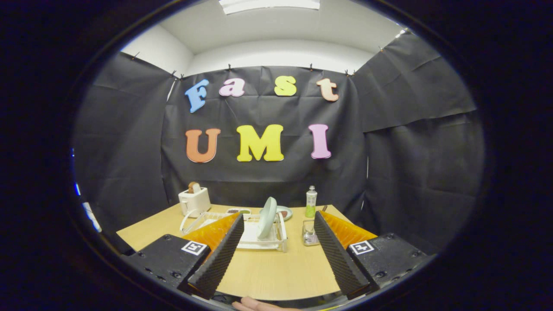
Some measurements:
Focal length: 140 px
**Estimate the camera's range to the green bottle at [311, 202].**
around 71.4 cm

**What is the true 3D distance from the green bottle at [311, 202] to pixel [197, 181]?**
around 85.1 cm

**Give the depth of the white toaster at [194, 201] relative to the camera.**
around 61.4 cm

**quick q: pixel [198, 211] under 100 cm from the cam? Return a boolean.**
true

